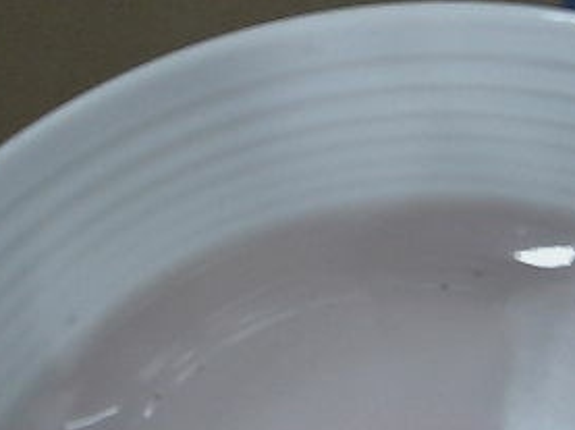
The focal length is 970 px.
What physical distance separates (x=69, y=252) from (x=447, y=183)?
0.056 meters

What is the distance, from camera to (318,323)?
0.538ft

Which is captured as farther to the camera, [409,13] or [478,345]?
[478,345]

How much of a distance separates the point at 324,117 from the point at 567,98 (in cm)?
3.5

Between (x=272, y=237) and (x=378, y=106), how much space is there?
2.6 centimetres

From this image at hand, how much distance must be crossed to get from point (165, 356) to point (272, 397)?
2.3 cm

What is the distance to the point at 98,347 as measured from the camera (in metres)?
0.150

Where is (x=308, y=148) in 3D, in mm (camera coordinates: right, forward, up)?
(3, 139, 10)

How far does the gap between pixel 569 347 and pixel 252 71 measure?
3.01 inches

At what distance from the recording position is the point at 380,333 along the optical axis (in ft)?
0.544

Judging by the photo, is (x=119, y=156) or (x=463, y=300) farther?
(x=463, y=300)

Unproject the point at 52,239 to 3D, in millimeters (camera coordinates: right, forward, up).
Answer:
(-34, 140, -4)

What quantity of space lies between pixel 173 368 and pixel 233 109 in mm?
51

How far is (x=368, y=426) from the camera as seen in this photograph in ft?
0.566

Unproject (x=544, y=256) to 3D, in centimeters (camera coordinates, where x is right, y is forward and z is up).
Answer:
(4.1, 15.3, -0.7)

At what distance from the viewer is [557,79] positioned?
0.135 meters

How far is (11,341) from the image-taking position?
0.144 metres

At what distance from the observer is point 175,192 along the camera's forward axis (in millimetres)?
140

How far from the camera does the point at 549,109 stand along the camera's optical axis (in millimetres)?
137

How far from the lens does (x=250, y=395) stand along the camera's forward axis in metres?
0.171

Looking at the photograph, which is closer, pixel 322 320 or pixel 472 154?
pixel 472 154
